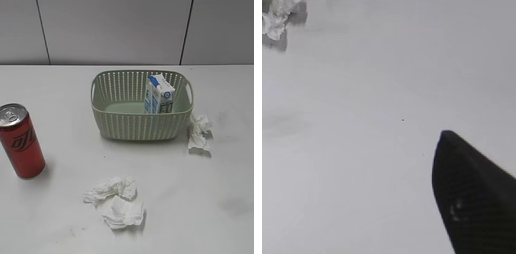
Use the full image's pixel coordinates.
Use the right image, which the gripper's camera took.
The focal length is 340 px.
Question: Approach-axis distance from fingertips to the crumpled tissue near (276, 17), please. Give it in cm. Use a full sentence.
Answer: Along where the gripper points, the separation between its tips and the crumpled tissue near (276, 17) is 35.3 cm.

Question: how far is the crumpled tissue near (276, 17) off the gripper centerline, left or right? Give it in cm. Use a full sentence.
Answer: The lateral offset of the crumpled tissue near (276, 17) from the gripper fingertips is 8.6 cm to the left.

